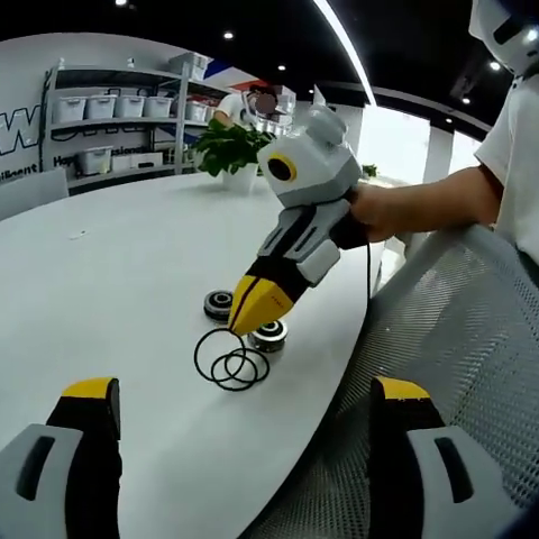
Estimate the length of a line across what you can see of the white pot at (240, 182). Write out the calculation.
True size ≈ 13.0 cm
Opposite edges: (222, 179), (254, 179)
Size in the image = 254 - 222 = 32 px
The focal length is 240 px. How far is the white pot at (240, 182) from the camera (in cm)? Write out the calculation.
Depth = focal length * true size / size in the image = 240 * 13.0 / 32 = 97.5 cm
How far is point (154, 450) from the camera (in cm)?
13.0
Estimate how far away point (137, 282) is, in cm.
31.7
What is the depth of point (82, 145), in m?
1.792
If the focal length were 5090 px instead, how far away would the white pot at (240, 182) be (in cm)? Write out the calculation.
Depth = focal length * true size / size in the image = 5090 * 13.0 / 32 = 2067.8 cm
